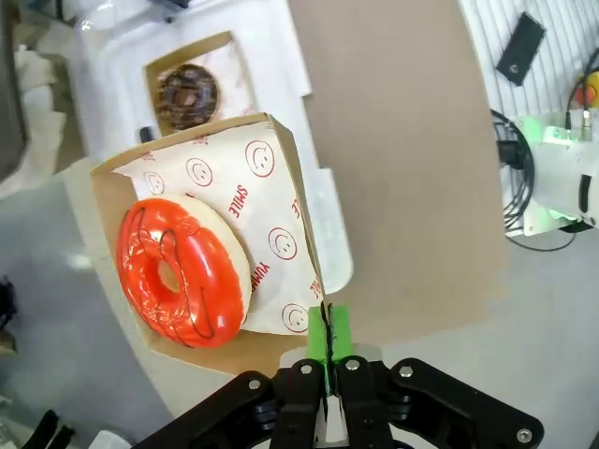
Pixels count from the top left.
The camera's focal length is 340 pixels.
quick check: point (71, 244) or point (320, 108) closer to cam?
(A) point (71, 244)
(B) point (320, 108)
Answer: (B)
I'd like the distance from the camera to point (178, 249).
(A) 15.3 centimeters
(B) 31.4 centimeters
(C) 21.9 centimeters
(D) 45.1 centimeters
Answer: (A)
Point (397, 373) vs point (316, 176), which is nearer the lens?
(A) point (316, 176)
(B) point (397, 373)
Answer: (B)
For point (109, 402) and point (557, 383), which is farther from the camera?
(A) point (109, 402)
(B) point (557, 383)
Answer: (A)
